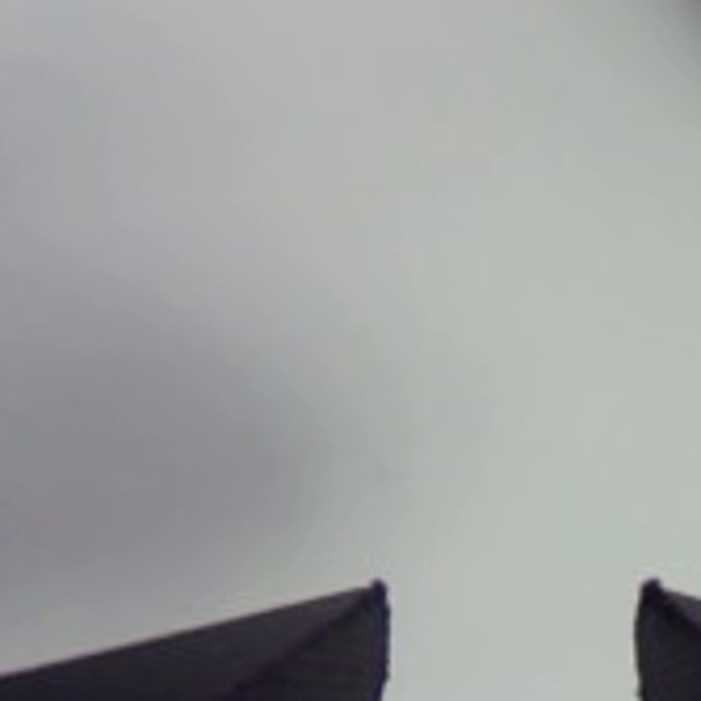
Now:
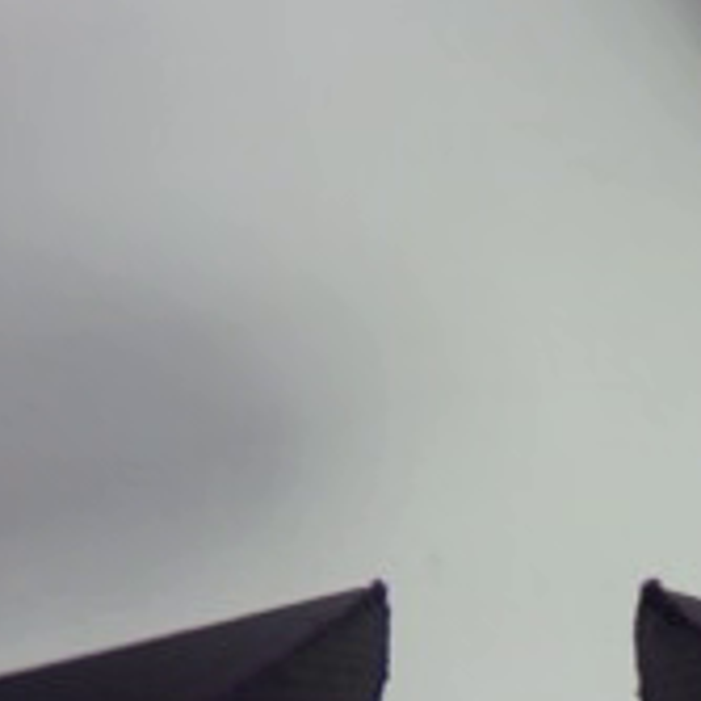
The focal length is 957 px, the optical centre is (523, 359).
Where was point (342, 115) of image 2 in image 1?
[315, 54]
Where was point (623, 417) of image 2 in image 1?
[593, 335]
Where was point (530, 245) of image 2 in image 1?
[500, 173]
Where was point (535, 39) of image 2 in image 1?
out of view
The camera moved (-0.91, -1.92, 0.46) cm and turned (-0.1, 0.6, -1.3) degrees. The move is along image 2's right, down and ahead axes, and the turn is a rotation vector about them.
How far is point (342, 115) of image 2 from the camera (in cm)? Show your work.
Same point in image 1: (315, 54)
Lens distortion: too large to triangulate
Depth by eye ≈ 22.1 cm
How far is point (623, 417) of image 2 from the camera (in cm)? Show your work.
Same point in image 1: (593, 335)
Lens distortion: small
With the camera's turn undone = (593, 335) rotated by (0.1, -0.6, 1.3) degrees = (583, 335)
Parallax in y = 335 − 417 = -82 px
Pixels from centre = 335 − 359 = -24 px
Depth = (focal length × move down − pixels from centre × move ahead) ÷ parallax = (957 × (-1.92) − (-24) × 0.46) ÷ (-82) = (-1837.44 − (-11.04)) ÷ (-82) = -1826.4 ÷ (-82) = 22.3 cm
